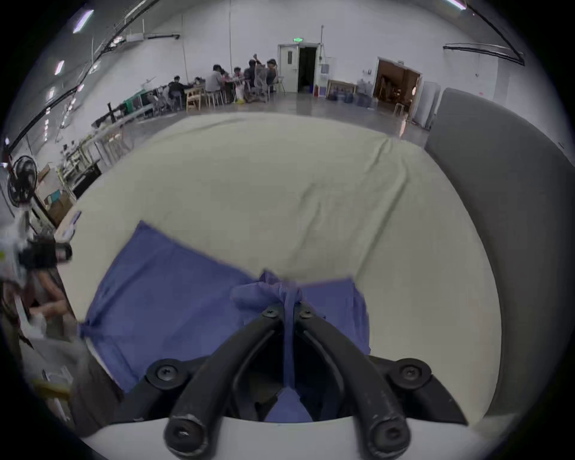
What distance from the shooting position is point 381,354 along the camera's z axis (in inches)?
7.87

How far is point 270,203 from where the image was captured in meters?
0.408

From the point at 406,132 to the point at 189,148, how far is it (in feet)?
14.867

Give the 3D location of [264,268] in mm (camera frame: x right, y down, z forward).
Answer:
(-41, 68, 299)

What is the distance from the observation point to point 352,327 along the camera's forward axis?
17.1 cm

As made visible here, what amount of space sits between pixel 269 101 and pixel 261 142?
4.457m

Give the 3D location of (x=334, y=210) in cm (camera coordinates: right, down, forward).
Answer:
(11.2, -4.7, 39.8)

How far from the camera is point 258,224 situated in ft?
1.196

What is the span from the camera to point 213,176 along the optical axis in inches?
19.04

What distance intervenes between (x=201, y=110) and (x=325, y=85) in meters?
4.161

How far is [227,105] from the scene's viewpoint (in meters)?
3.604

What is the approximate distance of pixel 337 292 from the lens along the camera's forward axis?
199mm

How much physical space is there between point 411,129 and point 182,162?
5.521 m

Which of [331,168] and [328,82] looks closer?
[331,168]

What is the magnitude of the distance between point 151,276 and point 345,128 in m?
1.082

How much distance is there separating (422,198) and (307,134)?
572 millimetres

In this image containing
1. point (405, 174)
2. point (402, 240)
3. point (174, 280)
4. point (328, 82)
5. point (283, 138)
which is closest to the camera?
point (174, 280)

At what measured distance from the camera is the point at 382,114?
4.020 metres

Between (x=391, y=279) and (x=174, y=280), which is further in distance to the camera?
(x=391, y=279)

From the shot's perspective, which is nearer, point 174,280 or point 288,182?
point 174,280

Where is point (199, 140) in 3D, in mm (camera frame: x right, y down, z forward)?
(-436, -443, 698)

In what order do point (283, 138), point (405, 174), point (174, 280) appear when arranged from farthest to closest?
point (283, 138) → point (405, 174) → point (174, 280)

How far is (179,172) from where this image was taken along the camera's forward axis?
1.679 feet
